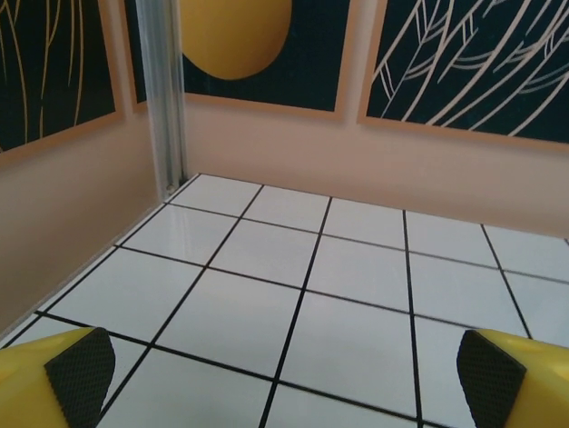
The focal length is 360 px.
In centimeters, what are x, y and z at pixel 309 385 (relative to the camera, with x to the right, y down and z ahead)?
(1.7, 12.2, 25.5)

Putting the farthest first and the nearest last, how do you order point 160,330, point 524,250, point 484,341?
point 524,250 → point 160,330 → point 484,341

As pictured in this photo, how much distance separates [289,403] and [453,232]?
312 millimetres

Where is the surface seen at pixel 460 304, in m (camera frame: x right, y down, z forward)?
(0.166, 0.085, 0.337)

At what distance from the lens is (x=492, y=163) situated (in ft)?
1.500

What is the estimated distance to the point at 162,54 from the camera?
45.6 centimetres

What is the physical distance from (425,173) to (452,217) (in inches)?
2.99

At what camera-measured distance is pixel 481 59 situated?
0.408 metres

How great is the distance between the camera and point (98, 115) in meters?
0.397

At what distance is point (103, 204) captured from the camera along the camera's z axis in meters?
0.412

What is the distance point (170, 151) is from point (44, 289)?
25.2cm

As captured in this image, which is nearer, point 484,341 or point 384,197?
point 484,341

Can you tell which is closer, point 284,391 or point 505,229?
point 284,391

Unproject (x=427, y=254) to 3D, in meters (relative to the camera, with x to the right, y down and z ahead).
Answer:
(0.161, 0.046, 0.404)

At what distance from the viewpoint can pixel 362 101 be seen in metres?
0.459

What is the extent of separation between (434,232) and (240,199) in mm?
252

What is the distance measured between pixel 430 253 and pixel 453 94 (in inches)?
7.66

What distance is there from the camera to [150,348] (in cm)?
27.2

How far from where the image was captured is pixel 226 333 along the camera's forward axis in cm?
28.9

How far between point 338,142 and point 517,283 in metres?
0.266

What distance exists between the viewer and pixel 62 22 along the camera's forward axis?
33.1cm

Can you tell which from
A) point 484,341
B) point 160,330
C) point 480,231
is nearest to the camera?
point 484,341

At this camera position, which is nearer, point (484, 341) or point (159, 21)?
point (484, 341)
